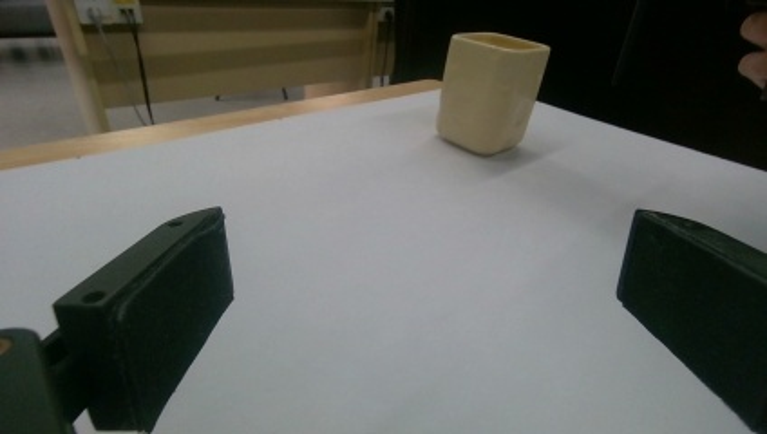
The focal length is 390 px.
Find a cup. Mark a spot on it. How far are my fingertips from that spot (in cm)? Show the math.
Where the fingertips would meet: at (418, 224), depth ≈ 11.2 cm
Cup: at (496, 62), depth ≈ 37.1 cm
Forward = object depth - fingertip depth = 37.1 - 11.2 = 25.9 cm
Right of the fingertips ≈ 9.7 cm
Down from the fingertips ≈ -14.9 cm
Total distance = √(forward² + right² + down²) = √(25.9² + 9.7² + (-14.9)²) = 31.4 cm
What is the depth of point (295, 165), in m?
0.369
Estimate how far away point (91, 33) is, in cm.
120.4
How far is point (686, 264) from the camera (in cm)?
7.7
